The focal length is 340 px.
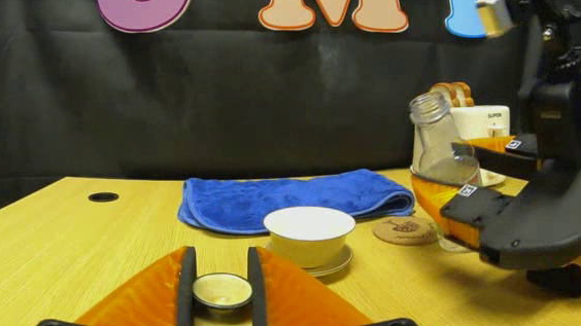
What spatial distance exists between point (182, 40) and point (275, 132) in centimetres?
27.6

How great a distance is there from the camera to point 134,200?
51.1cm

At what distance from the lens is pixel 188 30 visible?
55.4 cm

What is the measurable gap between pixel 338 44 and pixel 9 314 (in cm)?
69.7

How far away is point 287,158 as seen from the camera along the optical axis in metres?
0.685

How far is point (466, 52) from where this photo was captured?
2.319ft

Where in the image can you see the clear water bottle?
(437, 145)

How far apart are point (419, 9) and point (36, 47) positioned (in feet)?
2.828

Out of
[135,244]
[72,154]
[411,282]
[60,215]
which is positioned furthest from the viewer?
[72,154]

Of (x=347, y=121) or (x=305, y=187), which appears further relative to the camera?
(x=347, y=121)

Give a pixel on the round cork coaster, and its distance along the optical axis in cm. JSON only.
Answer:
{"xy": [404, 230], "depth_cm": 39.8}

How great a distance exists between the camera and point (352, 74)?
25.72 inches

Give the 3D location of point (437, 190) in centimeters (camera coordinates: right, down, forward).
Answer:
(12.3, 3.0, 25.7)

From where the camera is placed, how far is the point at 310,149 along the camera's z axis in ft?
2.256

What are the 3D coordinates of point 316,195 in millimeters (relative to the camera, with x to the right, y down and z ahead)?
(38, 54, 471)

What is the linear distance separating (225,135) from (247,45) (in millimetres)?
206

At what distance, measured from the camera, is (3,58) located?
447mm

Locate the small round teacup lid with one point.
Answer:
(224, 290)

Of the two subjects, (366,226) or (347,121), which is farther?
(347,121)

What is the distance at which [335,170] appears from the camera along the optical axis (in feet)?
2.352

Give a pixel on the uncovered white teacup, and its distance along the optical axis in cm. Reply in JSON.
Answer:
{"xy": [308, 230], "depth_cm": 29.7}
